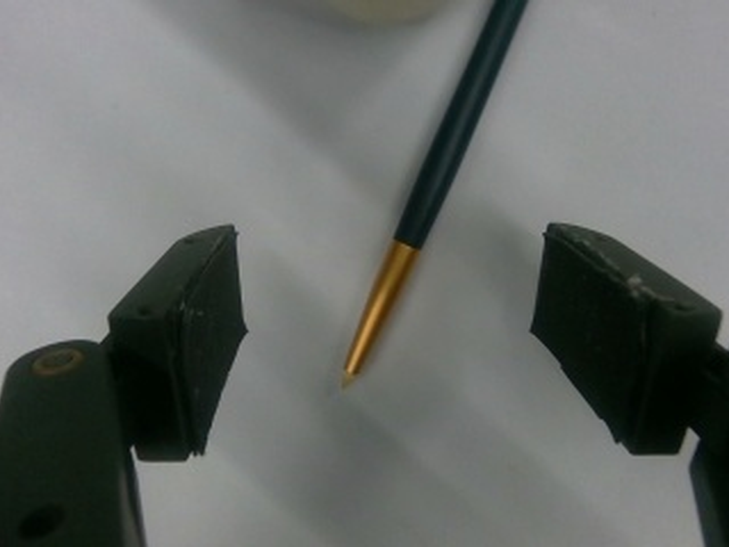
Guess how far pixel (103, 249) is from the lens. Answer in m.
The depth is 0.135m.
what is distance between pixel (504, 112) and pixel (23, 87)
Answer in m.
I'd say 0.126m.
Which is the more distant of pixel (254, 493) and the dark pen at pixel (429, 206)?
The more distant is pixel (254, 493).
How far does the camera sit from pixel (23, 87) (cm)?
Close to 13.1cm.
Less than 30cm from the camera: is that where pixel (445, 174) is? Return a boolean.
True
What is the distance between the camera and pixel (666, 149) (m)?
Maybe 0.111m.
